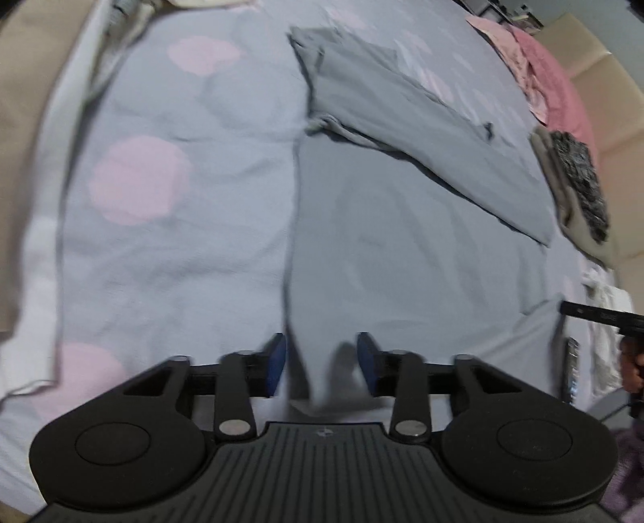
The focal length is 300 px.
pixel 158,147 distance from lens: 17.4 centimetres
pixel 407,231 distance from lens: 25.0 centimetres
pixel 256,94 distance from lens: 22.2 centimetres
